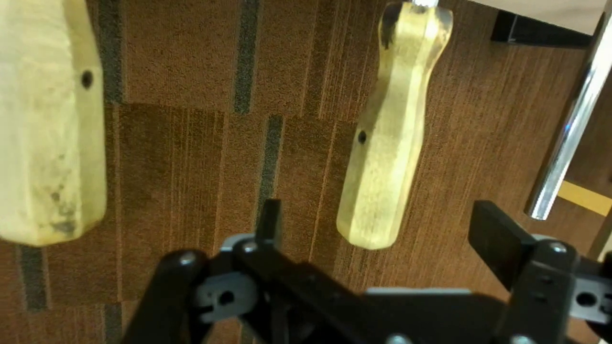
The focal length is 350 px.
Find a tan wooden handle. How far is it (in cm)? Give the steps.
Location: (389, 144)
Edge pixels: (360, 114), (424, 130)
Span in the image = sqrt((424 - 360)**2 + (130 - 114)**2) = 66 px
Actual span ~ 3.3 cm
Depth = focal length * actual span / span in the image = 350 * 3.3 / 66 = 17.5 cm
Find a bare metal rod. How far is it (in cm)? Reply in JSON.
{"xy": [573, 119], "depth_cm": 24.0}
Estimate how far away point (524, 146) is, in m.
1.30
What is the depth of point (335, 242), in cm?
117.9
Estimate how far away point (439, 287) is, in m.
1.42
